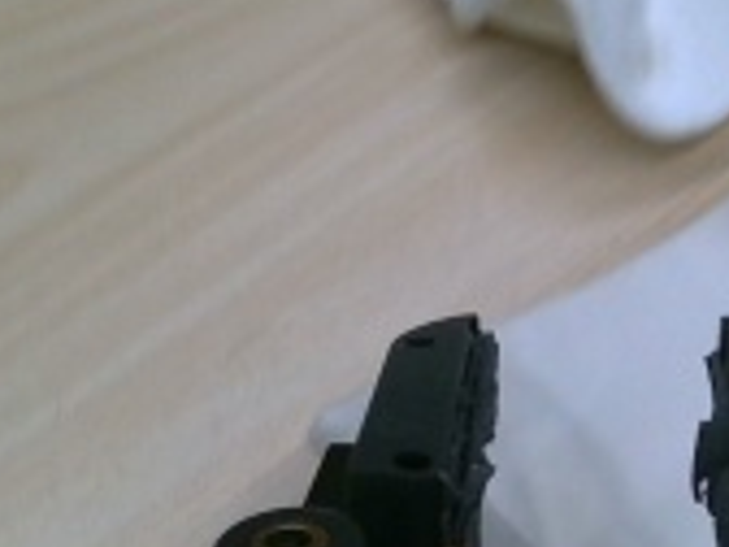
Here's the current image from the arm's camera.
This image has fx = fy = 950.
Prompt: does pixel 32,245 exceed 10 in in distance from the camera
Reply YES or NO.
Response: NO

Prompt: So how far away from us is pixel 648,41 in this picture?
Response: Close to 18.3 cm.

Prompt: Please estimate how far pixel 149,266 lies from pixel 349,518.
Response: Approximately 11.0 cm.

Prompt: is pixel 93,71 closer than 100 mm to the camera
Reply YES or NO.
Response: NO

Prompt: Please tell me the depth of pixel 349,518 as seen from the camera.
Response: Pixel 349,518 sits about 7.4 cm away.

